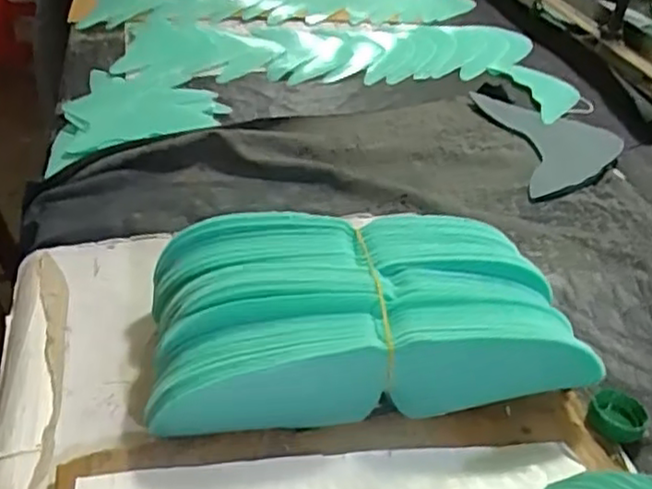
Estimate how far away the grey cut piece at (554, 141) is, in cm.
64.0
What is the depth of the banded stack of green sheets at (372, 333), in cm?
39.5
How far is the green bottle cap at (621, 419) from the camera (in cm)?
39.5
